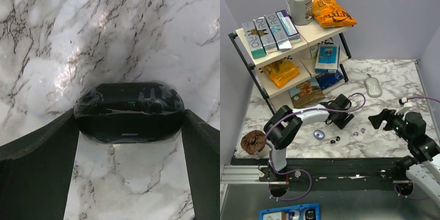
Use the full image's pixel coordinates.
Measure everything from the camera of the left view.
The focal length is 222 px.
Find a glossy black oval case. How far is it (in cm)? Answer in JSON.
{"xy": [129, 110], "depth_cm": 12.3}
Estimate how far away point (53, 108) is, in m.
0.15
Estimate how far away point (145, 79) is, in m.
0.14
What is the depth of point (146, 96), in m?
0.12
